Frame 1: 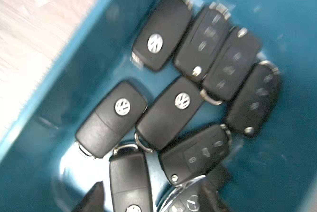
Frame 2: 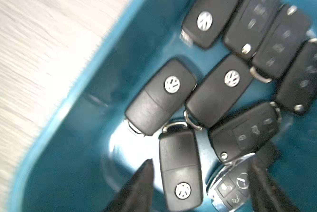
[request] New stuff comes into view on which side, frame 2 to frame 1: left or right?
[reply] right
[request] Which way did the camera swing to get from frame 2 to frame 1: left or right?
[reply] right
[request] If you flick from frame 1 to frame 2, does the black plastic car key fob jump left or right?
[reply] right
